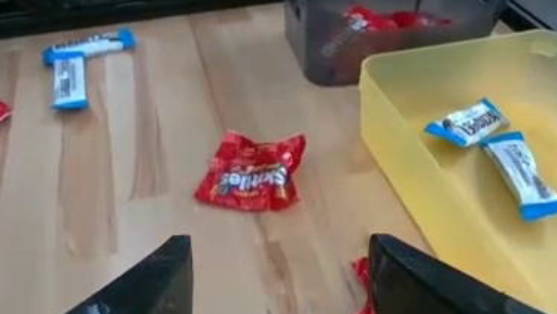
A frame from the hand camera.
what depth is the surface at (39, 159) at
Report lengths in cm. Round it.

39

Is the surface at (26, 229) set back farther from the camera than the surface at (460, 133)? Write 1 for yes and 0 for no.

0

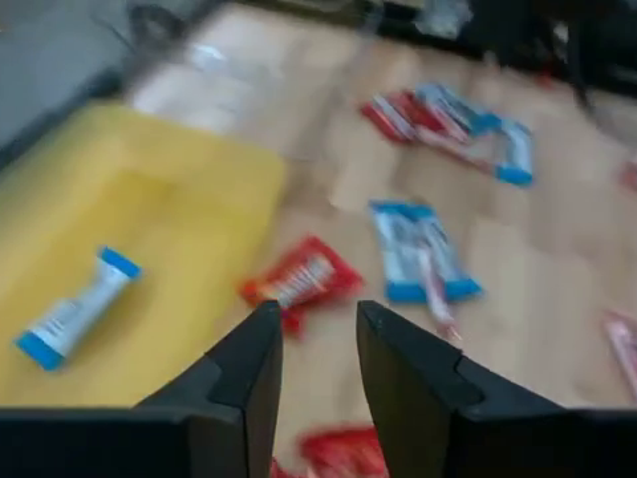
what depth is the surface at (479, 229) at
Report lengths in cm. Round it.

40

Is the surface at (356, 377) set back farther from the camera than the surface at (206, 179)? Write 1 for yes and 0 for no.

0

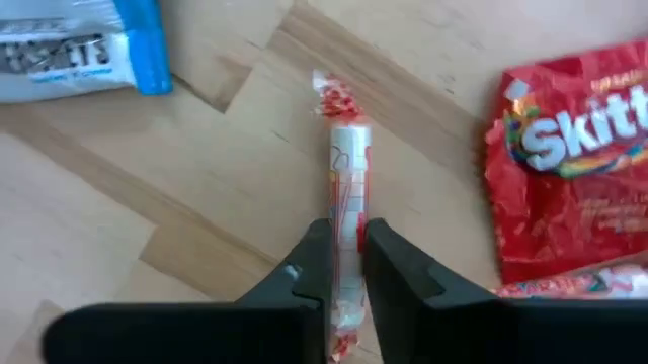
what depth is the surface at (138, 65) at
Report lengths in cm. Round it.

10

